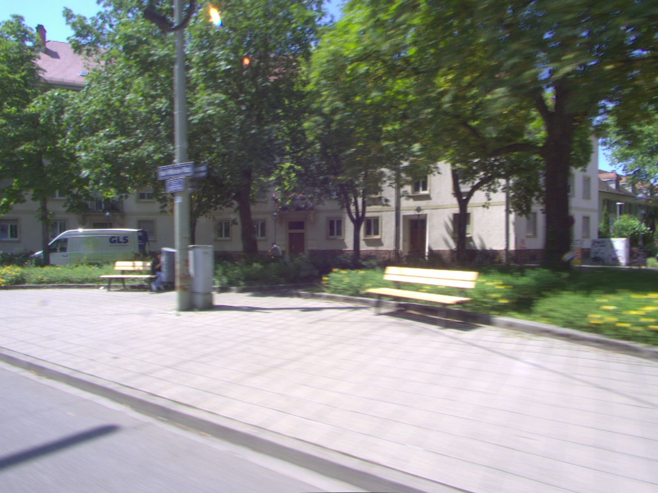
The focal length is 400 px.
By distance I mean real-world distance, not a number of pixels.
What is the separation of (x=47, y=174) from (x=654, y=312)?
21.0 m

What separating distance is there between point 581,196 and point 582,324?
99.7ft

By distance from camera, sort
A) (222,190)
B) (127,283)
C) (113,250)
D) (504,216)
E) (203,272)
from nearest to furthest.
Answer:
1. (203,272)
2. (127,283)
3. (222,190)
4. (113,250)
5. (504,216)

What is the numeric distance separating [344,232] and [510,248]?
12153 millimetres

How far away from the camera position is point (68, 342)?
6472mm

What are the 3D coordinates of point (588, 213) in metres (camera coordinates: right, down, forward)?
(20.62, -2.56, 31.20)

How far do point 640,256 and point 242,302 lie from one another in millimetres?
19451

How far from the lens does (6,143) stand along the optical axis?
16637mm

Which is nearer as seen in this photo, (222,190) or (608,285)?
(608,285)

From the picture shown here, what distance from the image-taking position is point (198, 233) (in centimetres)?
3354

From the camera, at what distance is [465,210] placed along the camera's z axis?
77.0 feet

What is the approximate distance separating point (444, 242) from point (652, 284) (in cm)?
2160

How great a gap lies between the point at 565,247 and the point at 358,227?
17.7 metres

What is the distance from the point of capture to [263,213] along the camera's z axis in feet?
109

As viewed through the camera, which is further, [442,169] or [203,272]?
[442,169]

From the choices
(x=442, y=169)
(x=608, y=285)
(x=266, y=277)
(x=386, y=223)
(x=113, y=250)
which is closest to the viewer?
(x=608, y=285)

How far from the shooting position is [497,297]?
255 inches

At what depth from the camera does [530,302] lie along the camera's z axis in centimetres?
721

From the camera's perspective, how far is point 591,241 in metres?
31.5

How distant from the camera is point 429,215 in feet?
94.1

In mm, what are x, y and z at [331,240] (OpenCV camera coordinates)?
(232, -479, 31799)

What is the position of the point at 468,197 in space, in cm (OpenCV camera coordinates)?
(821, -278, 2338)

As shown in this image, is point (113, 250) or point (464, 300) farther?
point (113, 250)
